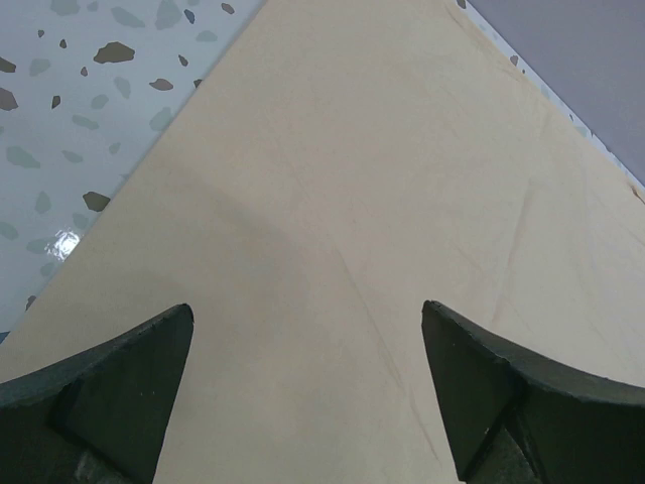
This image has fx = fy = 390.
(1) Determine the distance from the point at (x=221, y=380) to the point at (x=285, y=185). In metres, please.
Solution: Approximately 0.137 metres
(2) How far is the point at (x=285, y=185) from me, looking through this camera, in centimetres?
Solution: Approximately 28.2 centimetres
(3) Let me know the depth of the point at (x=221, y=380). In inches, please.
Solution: Approximately 9.1 inches
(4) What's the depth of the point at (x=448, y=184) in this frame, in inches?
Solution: Approximately 14.1 inches
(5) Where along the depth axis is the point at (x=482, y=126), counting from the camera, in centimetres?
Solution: Approximately 39.8 centimetres
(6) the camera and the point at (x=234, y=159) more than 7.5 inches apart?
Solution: Yep
